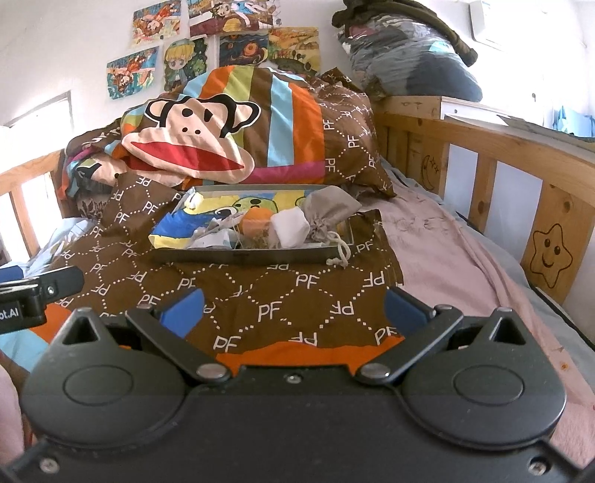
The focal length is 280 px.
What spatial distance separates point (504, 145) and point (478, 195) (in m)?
0.146

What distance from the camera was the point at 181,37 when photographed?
1215 millimetres

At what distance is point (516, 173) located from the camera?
394 millimetres

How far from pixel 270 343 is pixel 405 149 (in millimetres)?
817

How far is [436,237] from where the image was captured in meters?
0.484

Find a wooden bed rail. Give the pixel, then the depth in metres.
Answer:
[483,156], 0.486 metres

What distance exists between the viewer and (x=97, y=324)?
64mm

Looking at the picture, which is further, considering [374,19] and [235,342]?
[374,19]

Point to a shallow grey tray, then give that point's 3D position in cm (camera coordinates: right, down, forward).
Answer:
[242, 256], at (-9.6, 4.8, 45.8)

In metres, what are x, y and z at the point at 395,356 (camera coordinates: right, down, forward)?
(0.024, 0.032, 0.061)

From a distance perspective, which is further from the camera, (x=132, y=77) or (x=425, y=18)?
(x=132, y=77)

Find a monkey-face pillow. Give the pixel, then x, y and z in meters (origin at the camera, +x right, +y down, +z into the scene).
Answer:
(193, 148), at (-0.271, -0.203, 0.657)

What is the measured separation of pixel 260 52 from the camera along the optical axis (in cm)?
127.4

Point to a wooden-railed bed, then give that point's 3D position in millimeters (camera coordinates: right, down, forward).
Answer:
(483, 174), at (397, -114, 497)

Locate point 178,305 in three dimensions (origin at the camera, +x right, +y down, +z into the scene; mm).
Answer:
(-48, 31, 99)

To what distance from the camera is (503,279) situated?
33.5cm

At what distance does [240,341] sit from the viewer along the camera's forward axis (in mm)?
324

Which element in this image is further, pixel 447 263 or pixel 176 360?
pixel 447 263

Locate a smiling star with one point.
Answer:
(550, 256)

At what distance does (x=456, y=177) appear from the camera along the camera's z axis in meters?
0.620

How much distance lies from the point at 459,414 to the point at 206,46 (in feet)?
5.556

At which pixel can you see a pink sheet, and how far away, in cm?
(439,253), 43.9 cm

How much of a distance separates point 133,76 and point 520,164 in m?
1.873
